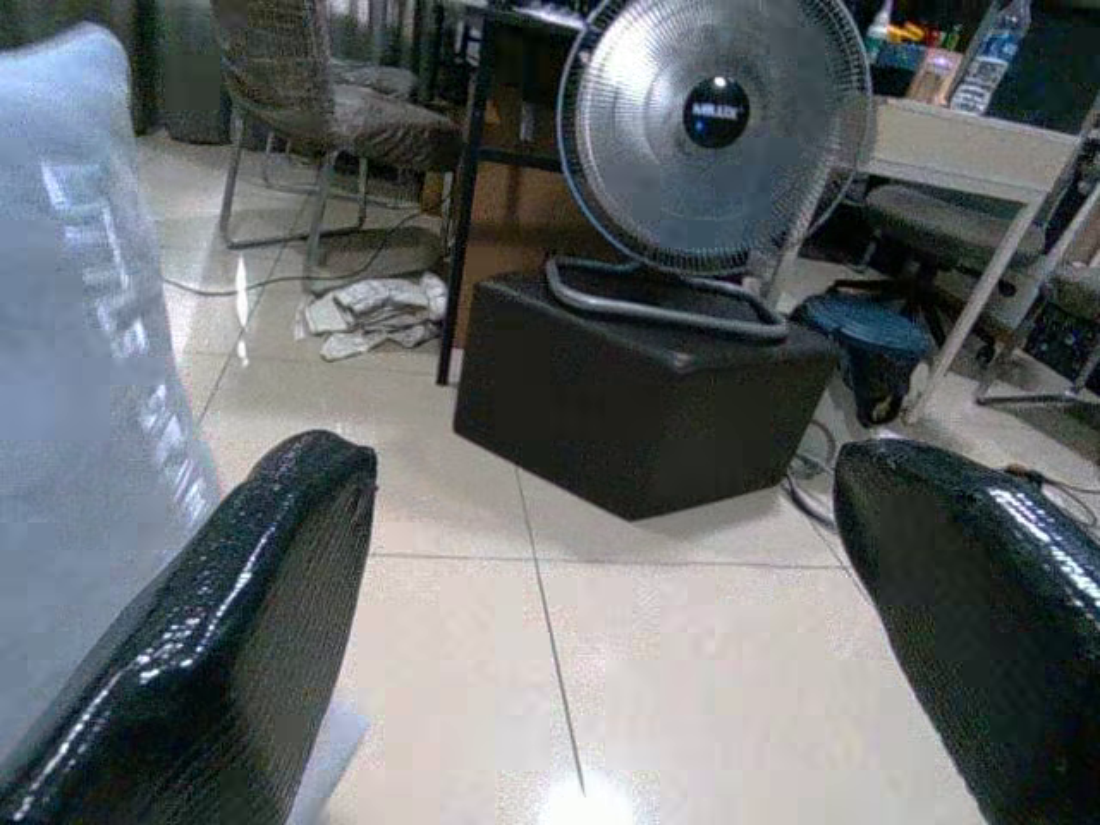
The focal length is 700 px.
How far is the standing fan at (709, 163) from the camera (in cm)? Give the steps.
Real size ≈ 43.1 cm
Edge pixels: (561, 152), (854, 174)
Size in pixels = sqrt((854 - 561)^2 + (174 - 152)^2) = 294 px
Distance from the camera = focal length * real size / size in pixels = 700 * 43.1 / 294 = 102.6 cm
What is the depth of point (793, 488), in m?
1.29
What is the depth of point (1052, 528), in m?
0.07
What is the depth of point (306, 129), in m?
1.46
